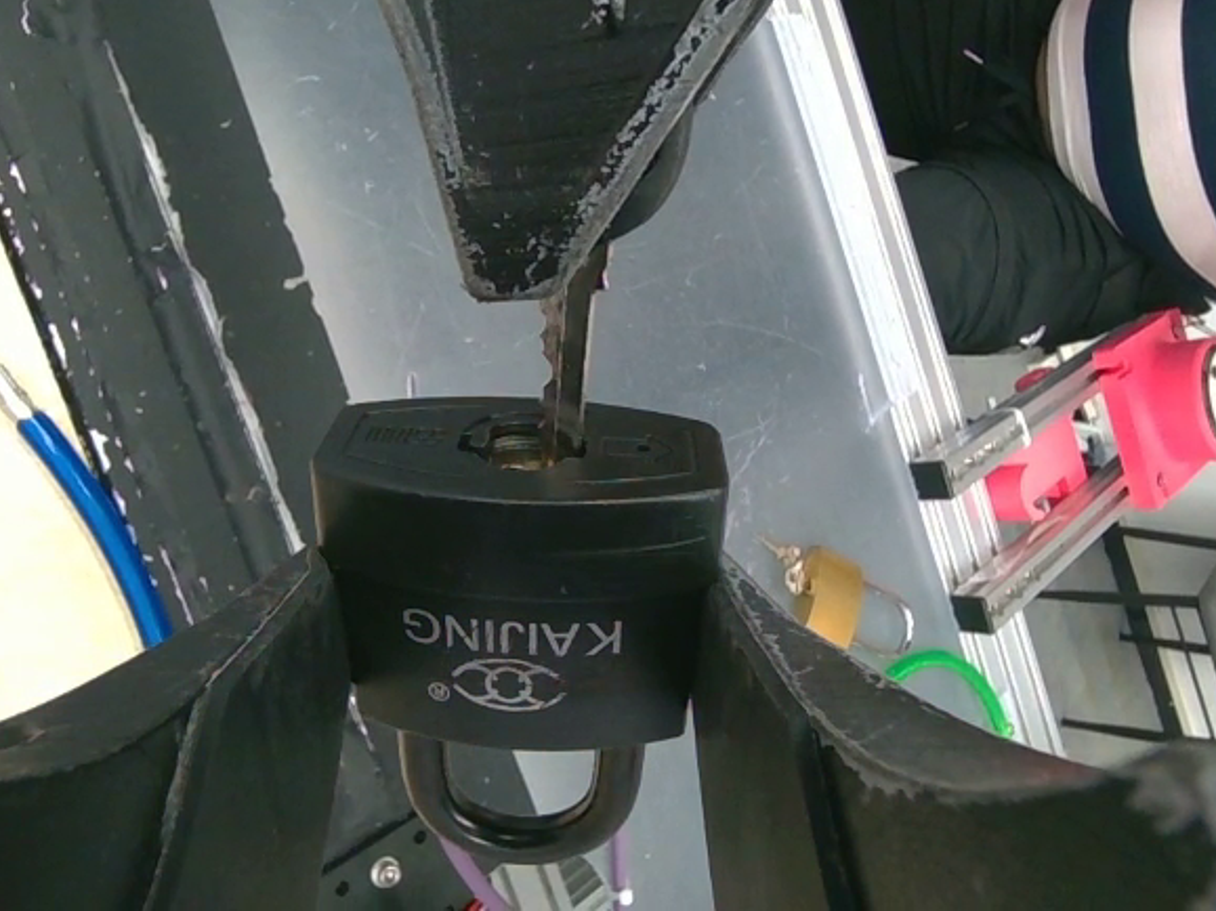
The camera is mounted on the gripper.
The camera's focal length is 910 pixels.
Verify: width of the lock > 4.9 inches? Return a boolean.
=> False
